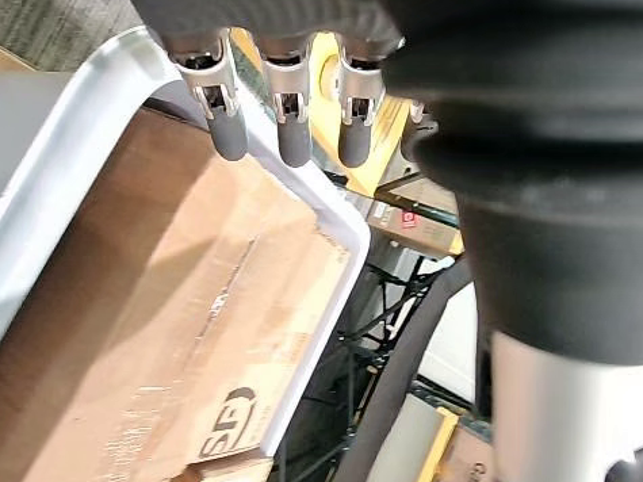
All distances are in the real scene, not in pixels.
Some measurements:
How far from the point at (x=218, y=402) is the point at (x=85, y=310)? Round it.

approx. 17 centimeters

Camera distance of the point at (x=234, y=238)? Round it.

approx. 31 centimeters

Range to the point at (x=85, y=310)? Round it.

approx. 25 centimeters

